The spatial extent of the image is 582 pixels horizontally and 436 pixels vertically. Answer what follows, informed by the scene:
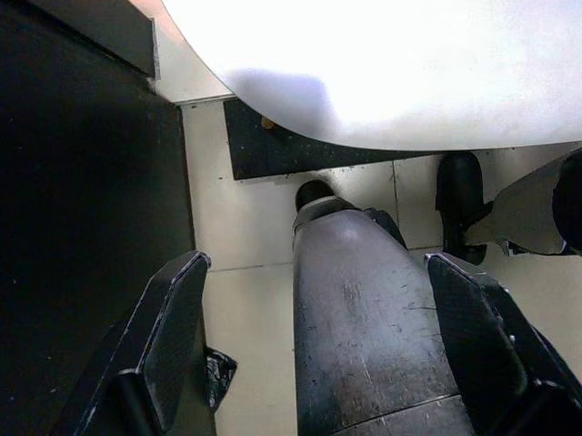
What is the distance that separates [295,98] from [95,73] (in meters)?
0.321

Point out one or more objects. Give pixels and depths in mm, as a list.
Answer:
- dark mat [300,151]: 607 mm

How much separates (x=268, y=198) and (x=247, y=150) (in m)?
0.086

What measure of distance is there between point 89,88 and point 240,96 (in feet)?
0.913

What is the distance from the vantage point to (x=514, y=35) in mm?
173

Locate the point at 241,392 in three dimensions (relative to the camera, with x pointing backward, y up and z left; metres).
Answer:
(-0.657, -0.312, 0.093)

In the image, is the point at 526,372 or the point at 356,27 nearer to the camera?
the point at 526,372

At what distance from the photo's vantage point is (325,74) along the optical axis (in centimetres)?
18.1

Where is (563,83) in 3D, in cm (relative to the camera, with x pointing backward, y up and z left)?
(-17.9, 6.5, -13.0)

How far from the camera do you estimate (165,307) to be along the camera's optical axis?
79 millimetres

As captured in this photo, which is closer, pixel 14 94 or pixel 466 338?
pixel 466 338

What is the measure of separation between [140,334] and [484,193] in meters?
0.647

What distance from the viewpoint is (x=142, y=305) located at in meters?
0.079

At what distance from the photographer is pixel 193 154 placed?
0.613 m

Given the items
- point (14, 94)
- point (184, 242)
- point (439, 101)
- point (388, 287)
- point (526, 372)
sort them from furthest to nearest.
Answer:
point (184, 242) > point (14, 94) > point (439, 101) > point (388, 287) > point (526, 372)

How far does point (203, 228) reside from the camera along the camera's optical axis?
0.632 meters

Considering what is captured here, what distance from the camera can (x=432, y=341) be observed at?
117 millimetres

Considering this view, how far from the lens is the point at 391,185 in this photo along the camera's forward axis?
615 mm
